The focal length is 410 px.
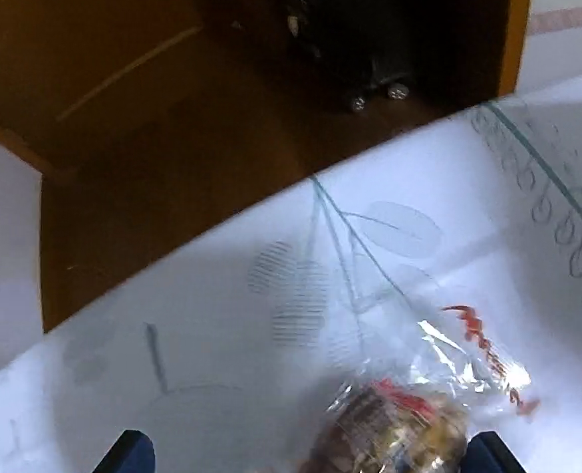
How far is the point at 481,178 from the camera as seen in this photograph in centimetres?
14.8

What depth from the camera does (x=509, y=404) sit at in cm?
11.1

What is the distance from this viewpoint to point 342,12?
738mm

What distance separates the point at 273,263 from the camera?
6.16 inches

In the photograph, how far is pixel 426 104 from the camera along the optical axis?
95.7cm

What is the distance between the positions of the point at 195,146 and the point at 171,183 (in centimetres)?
12.5

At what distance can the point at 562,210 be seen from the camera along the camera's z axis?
5.22 inches

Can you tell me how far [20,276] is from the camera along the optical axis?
947 mm

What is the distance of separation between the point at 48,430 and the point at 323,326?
0.471 ft

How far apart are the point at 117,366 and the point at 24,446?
0.080 meters

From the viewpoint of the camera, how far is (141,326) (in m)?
0.163

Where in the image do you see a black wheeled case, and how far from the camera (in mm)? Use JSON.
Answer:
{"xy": [361, 27], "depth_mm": 778}

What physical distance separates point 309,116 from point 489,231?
0.952 metres

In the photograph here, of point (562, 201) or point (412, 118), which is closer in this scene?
point (562, 201)

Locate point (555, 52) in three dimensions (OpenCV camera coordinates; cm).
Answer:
(51.8, -41.0, 64.6)

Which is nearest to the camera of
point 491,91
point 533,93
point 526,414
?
point 526,414

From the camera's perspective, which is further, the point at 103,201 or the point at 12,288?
the point at 103,201

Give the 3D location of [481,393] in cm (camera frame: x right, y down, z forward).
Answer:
(6.3, 4.9, 11.5)
